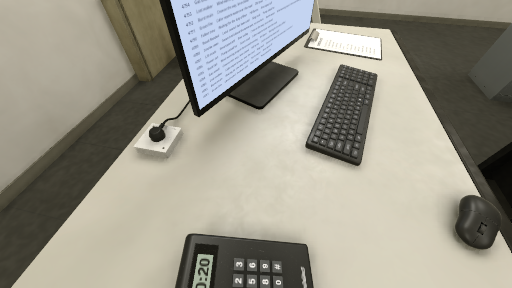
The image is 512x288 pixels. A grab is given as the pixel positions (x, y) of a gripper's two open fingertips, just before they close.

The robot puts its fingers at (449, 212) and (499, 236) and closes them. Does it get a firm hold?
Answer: Yes

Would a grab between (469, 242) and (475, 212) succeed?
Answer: No

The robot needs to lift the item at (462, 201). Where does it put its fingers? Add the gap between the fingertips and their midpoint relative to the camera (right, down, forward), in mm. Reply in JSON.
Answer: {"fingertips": [[448, 211], [499, 237]], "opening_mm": 79, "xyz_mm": [413, 152, 389]}

